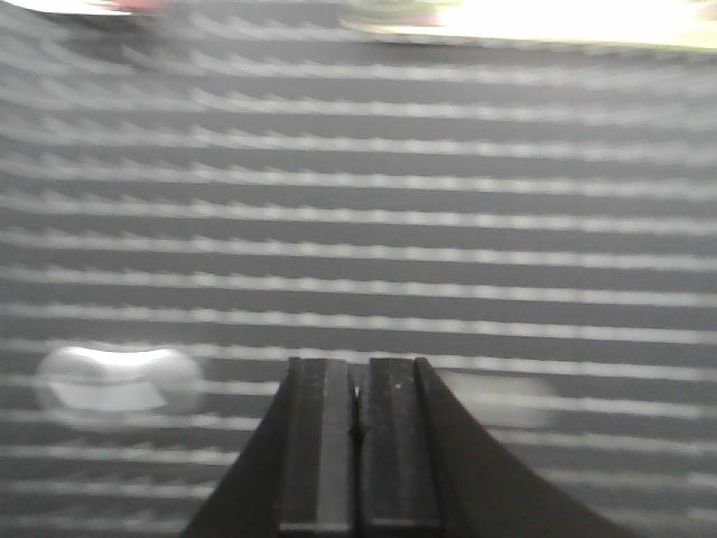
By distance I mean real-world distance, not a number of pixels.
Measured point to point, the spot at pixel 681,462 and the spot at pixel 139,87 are 297 mm apart.
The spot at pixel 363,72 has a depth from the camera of 253 mm.
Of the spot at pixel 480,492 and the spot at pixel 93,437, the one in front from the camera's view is the spot at pixel 480,492.
